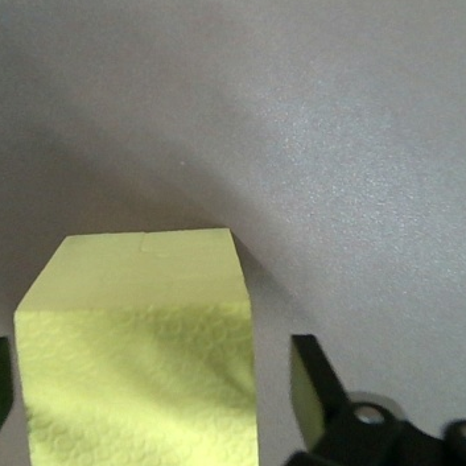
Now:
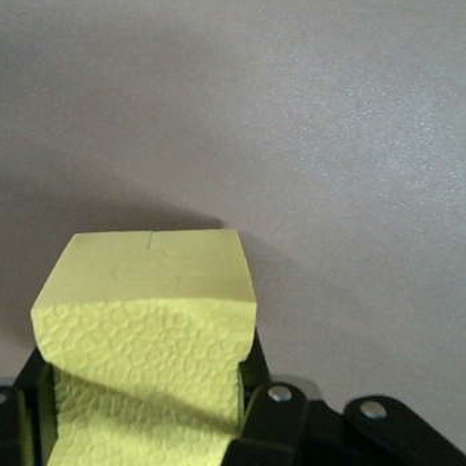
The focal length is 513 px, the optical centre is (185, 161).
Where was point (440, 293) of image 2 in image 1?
[268, 318]
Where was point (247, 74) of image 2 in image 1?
[126, 37]
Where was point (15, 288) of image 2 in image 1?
out of view
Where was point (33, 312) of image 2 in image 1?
moved
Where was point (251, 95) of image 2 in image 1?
[124, 60]
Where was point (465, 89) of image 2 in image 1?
[344, 114]
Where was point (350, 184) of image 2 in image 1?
[204, 181]
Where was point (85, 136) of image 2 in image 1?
out of view
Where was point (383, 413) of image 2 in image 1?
on the gripper
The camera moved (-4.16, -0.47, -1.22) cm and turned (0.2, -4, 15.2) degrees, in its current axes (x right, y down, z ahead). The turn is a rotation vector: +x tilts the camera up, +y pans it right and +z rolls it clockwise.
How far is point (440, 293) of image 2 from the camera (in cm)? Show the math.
Match in image 1: (268, 318)
Lens distortion: small
Without the rotation = (268, 318) rotated by (-0.2, 4, -15.2) degrees = (344, 290)
Parallax in x = 344 - 440 = -96 px
Pixels from centre = 344 - 185 = 159 px
Depth = (focal length * move right - pixels from centre * move ahead) / parallax = (513 * (-4.16) - 159 * (-1.22)) / (-96) = (-2134.08 - (-193.98)) / (-96) = -1940.1 / (-96) = 20.2 cm
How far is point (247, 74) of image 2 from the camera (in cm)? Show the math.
Match in image 1: (126, 37)
Lens distortion: small
Without the rotation = (126, 37) rotated by (-0.2, 4, -15.2) degrees = (132, 55)
Parallax in x = 132 - 247 = -115 px
Pixels from centre = 132 - 185 = -53 px
Depth = (focal length * move right - pixels from centre * move ahead) / parallax = (513 * (-4.16) - (-53) * (-1.22)) / (-115) = (-2134.08 - 64.66) / (-115) = -2198.74 / (-115) = 19.1 cm
